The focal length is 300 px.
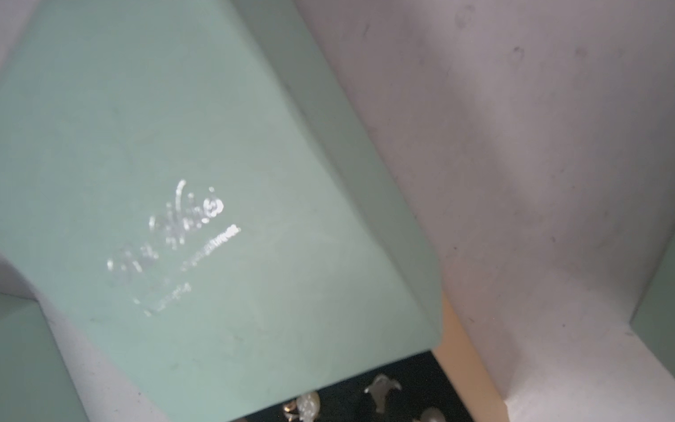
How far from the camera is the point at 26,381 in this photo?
141 millimetres

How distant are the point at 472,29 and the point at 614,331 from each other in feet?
0.312

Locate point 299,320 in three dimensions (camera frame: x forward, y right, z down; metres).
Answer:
(0.066, -0.008, 0.023)

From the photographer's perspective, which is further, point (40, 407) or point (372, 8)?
point (40, 407)

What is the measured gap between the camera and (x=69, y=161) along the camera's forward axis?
0.064m

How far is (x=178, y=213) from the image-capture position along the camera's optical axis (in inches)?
2.47

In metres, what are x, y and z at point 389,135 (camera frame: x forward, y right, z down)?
(0.089, 0.016, -0.020)

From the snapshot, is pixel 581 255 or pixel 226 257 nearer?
pixel 226 257

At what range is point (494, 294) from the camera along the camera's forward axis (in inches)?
3.72

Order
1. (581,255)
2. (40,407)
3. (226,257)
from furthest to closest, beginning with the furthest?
(40,407), (581,255), (226,257)

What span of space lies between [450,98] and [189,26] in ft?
0.207

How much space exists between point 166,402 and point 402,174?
95 millimetres

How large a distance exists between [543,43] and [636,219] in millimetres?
52

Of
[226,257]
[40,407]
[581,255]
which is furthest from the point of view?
[40,407]

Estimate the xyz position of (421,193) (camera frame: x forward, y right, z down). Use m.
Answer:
(0.091, 0.026, -0.005)

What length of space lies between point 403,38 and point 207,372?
9.8 cm

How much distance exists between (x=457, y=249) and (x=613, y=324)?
0.175 feet

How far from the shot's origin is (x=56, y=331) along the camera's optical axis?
15.1 cm

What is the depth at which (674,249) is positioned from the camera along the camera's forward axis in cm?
7.8

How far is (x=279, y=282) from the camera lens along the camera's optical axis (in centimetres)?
6.4

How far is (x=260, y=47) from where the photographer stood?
0.169 feet

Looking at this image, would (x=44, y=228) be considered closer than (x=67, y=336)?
Yes

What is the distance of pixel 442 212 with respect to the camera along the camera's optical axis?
0.091m
